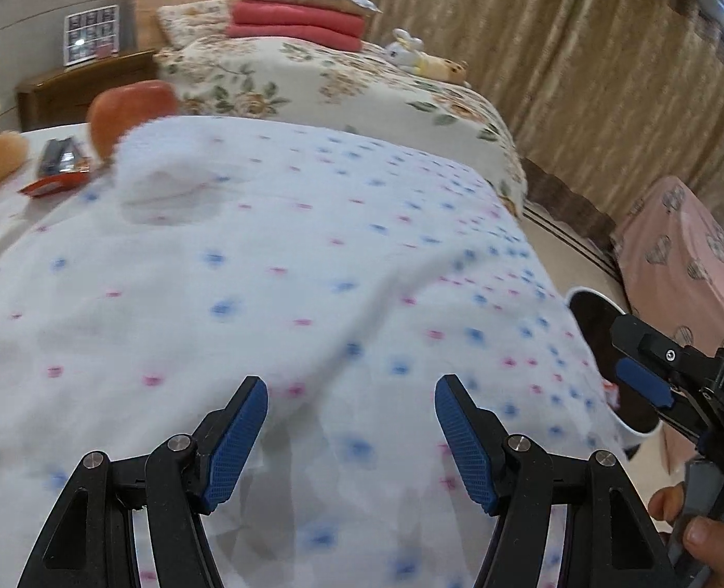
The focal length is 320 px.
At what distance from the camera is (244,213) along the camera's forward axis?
0.21m

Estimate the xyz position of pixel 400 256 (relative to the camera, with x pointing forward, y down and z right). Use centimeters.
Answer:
(21.9, -2.5, 2.6)

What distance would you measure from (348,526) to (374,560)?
19mm

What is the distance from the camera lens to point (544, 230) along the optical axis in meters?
1.61

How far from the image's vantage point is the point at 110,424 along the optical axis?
0.10 metres

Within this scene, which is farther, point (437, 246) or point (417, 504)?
point (437, 246)

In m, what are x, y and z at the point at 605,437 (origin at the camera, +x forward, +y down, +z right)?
(0.163, 0.101, 0.177)

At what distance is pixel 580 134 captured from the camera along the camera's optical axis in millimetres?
1430

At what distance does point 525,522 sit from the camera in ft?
0.15

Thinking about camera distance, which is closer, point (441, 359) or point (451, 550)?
point (451, 550)

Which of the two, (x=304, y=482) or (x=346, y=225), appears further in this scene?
(x=346, y=225)

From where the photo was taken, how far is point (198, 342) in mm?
137

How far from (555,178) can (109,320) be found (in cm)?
219.0

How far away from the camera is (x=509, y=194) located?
0.80m

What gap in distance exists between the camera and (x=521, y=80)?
4.584 feet

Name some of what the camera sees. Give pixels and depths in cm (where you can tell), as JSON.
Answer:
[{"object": "red wrapper", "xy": [55, 183]}, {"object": "dotted bedspread", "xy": [286, 290], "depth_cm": 17.4}]

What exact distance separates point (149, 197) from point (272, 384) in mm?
169

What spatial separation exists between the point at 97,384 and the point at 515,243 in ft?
1.10
